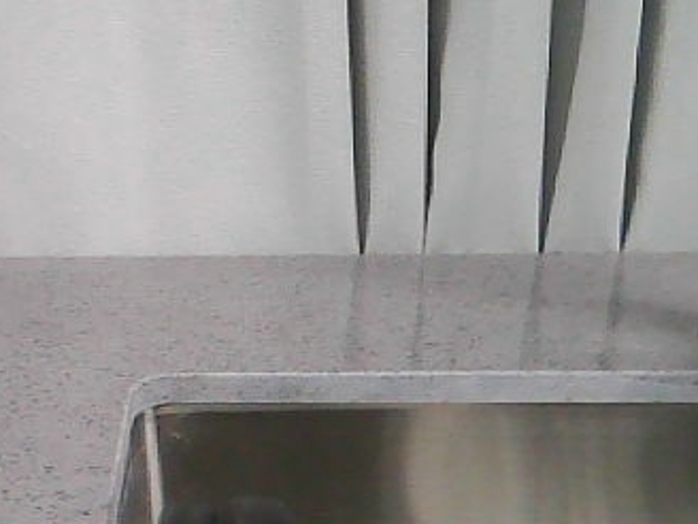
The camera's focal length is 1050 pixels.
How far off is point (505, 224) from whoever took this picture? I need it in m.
The camera is 0.663m from point (505, 224).
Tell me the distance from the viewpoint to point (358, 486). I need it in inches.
The camera is 18.9in from point (358, 486).
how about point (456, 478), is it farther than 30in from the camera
Nope.
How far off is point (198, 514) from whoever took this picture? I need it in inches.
Around 4.3in.
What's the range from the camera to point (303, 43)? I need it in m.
Its depth is about 0.619m.
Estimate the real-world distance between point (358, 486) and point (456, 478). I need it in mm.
approx 45mm
